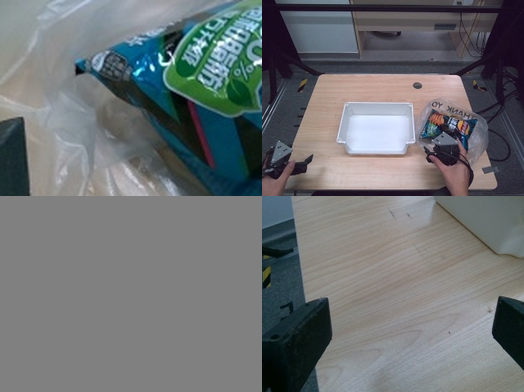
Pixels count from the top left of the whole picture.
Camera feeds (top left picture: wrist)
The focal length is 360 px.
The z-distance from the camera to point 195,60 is 12.8cm.
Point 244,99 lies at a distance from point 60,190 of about 8.0cm.
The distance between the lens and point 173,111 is 13.6cm.
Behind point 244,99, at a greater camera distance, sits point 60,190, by 2.1cm.
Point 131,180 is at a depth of 15.6cm.
